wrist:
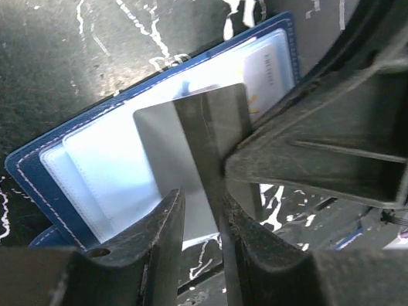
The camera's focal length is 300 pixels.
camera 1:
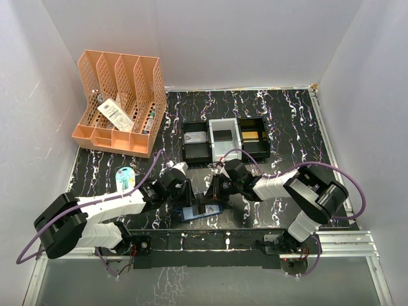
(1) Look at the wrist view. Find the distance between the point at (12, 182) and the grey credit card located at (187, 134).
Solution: 7.9 cm
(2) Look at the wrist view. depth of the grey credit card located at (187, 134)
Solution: 15.1 cm
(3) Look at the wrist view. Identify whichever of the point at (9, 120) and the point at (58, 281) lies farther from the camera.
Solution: the point at (9, 120)
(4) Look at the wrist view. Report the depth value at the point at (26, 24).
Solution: 11.1 cm
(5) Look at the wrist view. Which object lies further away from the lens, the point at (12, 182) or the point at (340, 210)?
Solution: the point at (340, 210)
